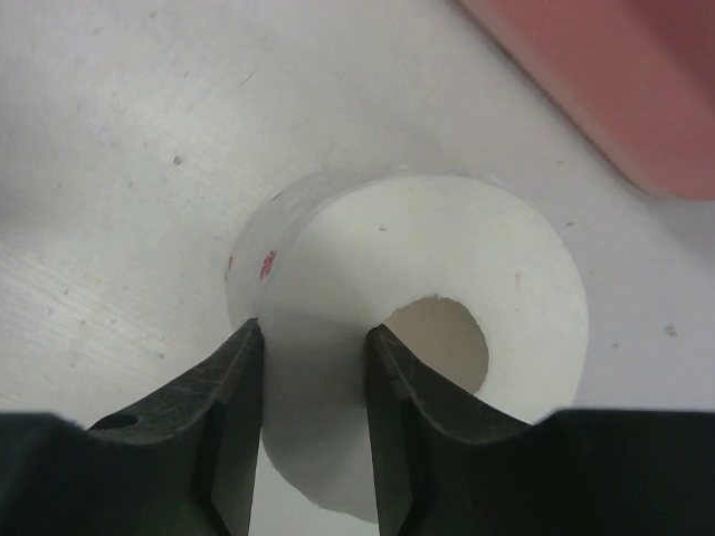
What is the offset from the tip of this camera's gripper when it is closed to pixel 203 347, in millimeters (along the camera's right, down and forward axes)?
(-86, 33, 158)

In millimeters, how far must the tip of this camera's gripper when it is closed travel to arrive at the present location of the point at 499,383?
59

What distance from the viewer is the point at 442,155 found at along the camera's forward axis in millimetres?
337

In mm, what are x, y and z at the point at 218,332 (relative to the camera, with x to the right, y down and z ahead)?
(-90, 41, 308)

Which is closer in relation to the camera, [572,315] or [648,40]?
[572,315]

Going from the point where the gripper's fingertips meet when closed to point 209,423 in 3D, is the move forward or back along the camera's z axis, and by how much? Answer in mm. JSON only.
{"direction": "back", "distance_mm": 76}

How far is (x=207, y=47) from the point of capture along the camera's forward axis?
0.288 meters

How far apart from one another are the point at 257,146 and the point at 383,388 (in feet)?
0.774

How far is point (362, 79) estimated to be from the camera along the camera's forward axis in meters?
0.316

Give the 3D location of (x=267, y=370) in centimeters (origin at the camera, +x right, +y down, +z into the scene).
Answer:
(-2.5, 2.8, 13.3)

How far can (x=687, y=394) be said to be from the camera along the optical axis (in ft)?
1.376

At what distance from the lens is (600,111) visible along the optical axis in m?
0.336

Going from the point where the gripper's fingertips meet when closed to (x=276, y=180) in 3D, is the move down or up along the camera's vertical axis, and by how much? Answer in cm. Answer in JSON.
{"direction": "up", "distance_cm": 7.4}

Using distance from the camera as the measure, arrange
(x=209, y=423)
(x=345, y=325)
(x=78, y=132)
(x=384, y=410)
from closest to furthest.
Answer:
1. (x=209, y=423)
2. (x=384, y=410)
3. (x=345, y=325)
4. (x=78, y=132)

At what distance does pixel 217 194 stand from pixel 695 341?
0.398 meters

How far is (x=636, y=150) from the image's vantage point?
1.141 ft

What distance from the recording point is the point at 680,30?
1.132 feet

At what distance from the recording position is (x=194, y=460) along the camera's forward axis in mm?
63

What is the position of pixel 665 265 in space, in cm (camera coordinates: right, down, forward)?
(24.3, -0.2, 39.9)

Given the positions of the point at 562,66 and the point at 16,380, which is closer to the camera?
the point at 16,380

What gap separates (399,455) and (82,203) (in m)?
0.271

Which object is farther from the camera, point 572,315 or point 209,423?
point 572,315

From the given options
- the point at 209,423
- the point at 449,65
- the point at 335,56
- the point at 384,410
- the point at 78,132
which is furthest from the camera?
the point at 449,65

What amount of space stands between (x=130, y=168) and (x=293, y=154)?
0.100 meters

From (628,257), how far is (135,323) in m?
0.363

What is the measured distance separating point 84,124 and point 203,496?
27.4cm

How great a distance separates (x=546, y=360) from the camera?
0.153 meters
